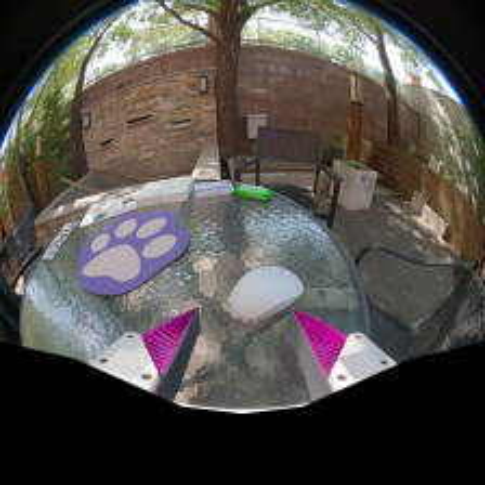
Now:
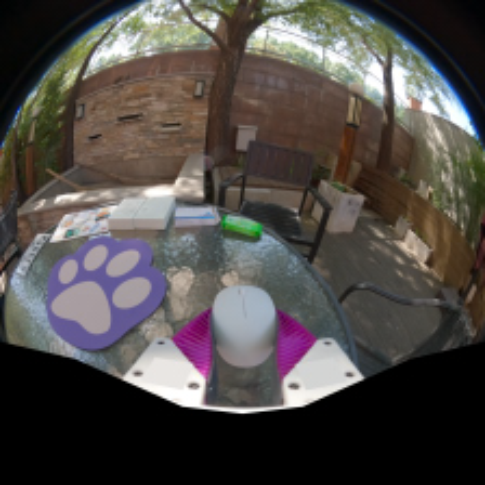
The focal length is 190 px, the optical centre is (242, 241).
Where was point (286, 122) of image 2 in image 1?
[294, 107]
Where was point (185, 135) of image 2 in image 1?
[196, 129]
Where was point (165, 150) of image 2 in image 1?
[179, 146]
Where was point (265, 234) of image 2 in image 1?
[274, 197]
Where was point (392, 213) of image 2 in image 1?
[408, 189]
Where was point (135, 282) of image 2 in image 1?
[162, 239]
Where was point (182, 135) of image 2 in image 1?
[194, 129]
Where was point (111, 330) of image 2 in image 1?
[140, 274]
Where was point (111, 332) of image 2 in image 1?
[140, 276]
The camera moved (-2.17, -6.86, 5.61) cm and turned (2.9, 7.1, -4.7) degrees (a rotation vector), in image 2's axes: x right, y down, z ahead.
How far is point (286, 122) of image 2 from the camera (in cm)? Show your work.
Match in image 1: (294, 107)
Lens distortion: too large to triangulate
Depth ≈ 287.9 cm
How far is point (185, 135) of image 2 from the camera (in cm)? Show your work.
Match in image 1: (196, 129)
Lens distortion: too large to triangulate
Depth ≈ 253.9 cm
